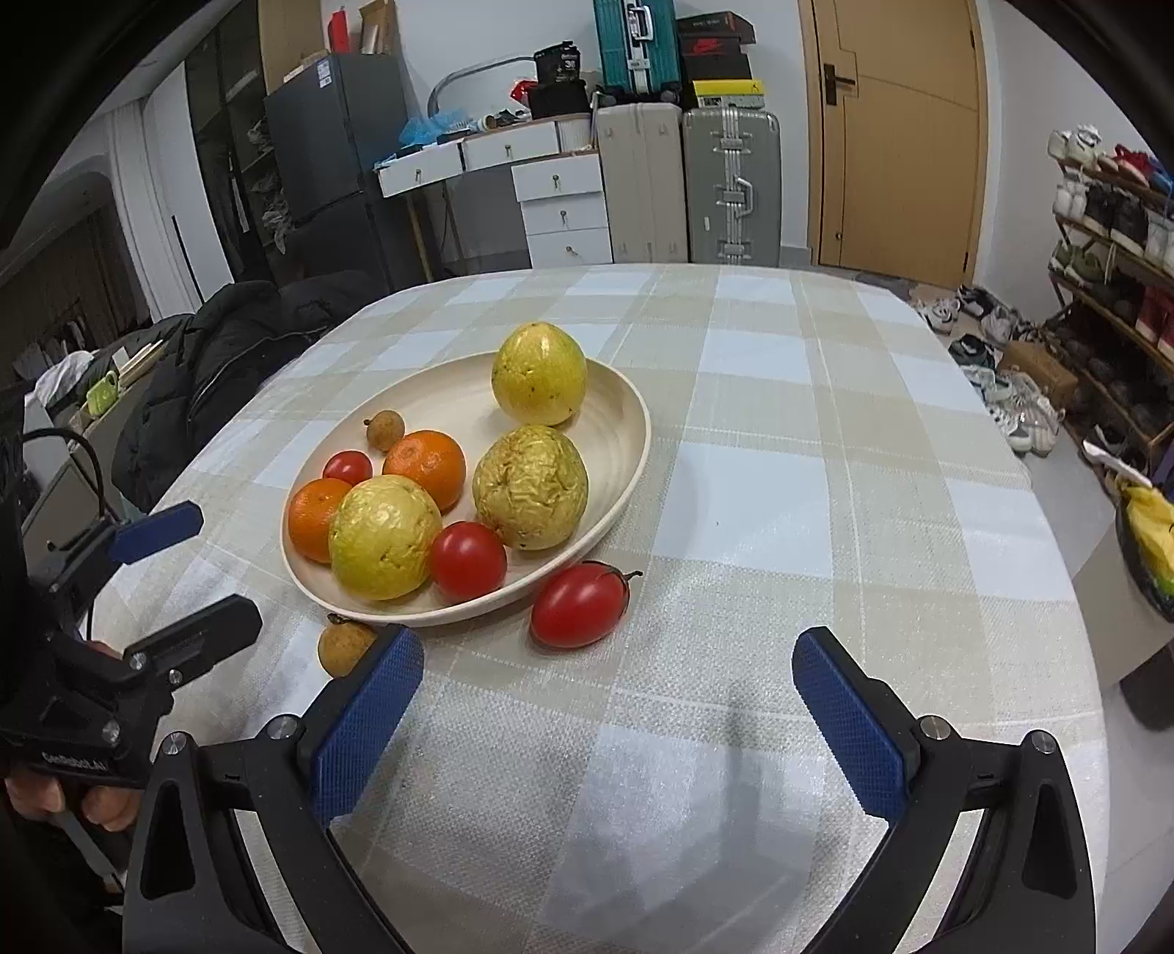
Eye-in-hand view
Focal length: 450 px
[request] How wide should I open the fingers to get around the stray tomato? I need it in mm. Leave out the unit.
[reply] 33
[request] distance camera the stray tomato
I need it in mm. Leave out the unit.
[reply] 166
